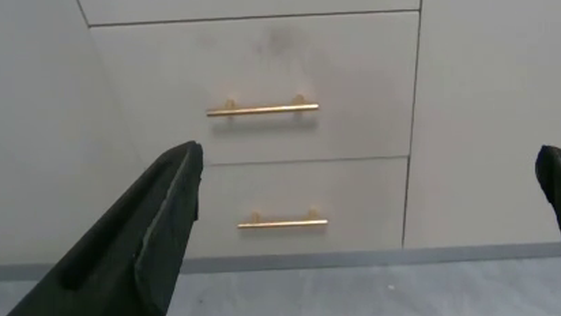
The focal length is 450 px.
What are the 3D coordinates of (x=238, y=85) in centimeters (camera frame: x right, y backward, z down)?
(-5.5, -63.7, -10.1)

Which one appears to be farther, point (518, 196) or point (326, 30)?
point (518, 196)

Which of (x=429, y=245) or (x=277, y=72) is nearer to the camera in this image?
(x=277, y=72)

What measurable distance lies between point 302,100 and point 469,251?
0.49 meters

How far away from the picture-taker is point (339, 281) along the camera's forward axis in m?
0.83

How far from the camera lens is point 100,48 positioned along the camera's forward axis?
61.6 cm

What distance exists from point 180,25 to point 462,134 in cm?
43.9

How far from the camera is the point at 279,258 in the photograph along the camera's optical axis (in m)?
0.90

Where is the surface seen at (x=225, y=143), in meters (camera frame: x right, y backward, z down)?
(-0.083, -0.710, -0.022)

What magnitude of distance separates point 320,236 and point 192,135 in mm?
321

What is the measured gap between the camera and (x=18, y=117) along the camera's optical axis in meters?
0.70

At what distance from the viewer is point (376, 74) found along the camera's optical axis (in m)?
0.61

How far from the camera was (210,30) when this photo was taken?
58.7 centimetres

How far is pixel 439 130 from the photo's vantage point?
67.0 cm

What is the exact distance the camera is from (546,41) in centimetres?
56.5

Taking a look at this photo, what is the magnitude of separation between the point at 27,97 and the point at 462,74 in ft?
2.00

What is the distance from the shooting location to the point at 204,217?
0.83 m

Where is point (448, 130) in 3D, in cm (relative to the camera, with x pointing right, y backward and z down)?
(26.2, -66.9, -4.4)

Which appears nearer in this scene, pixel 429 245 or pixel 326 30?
pixel 326 30

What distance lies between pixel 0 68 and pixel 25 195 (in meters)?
0.26

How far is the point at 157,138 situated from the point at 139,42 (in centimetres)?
15.8
